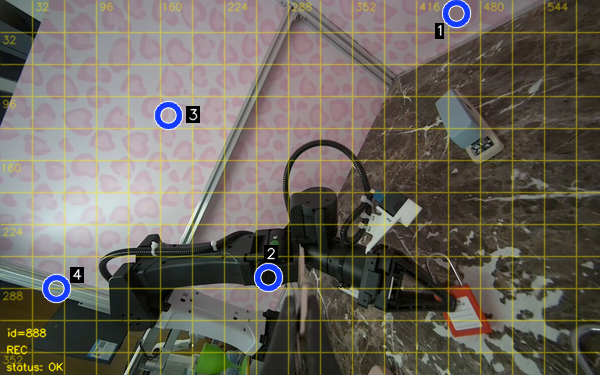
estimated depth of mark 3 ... 0.64 m
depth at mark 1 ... 0.46 m
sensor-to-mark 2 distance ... 0.32 m
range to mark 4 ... 0.61 m
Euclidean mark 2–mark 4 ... 0.73 m
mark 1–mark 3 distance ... 0.78 m
